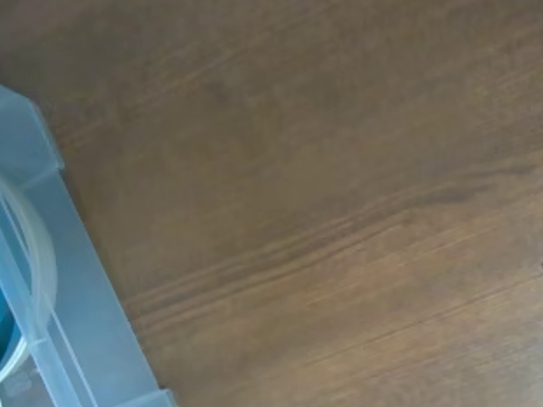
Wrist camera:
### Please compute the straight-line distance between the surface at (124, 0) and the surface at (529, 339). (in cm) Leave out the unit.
42.2

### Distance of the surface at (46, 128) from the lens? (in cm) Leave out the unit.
51.3

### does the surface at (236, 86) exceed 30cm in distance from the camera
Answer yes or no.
yes

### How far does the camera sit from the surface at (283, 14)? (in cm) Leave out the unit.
46.0

